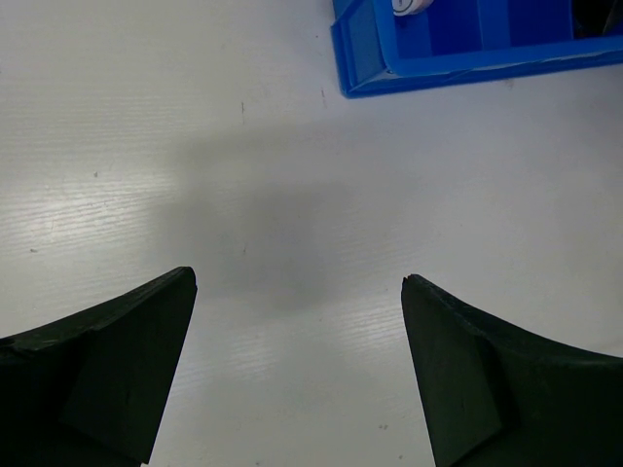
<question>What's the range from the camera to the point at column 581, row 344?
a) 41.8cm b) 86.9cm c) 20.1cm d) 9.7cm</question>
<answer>a</answer>
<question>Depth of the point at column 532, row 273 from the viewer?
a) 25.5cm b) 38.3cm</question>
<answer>b</answer>
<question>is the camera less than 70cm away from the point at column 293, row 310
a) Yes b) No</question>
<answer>a</answer>
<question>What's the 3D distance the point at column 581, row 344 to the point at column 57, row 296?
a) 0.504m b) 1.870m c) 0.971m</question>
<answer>a</answer>
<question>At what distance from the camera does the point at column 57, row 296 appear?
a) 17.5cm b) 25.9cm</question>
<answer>b</answer>
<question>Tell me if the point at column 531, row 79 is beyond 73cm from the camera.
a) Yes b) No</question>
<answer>b</answer>
